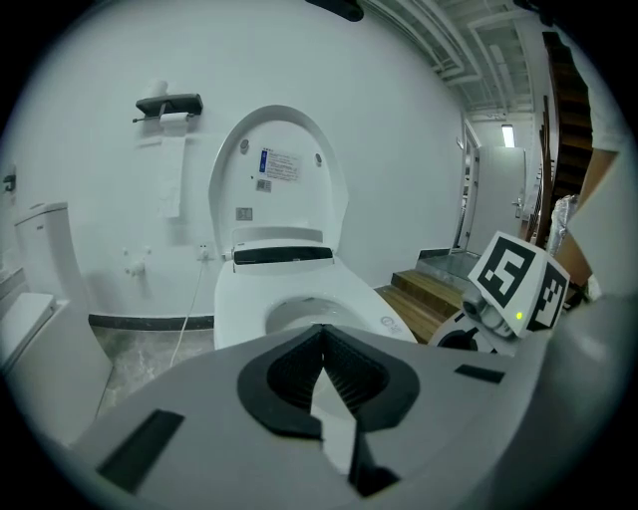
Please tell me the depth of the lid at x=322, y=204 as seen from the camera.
21.0 in

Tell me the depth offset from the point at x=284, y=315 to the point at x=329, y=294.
-2.3 in

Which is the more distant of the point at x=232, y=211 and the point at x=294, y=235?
The point at x=294, y=235

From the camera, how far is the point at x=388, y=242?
41.2 in

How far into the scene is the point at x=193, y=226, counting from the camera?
20.4 in

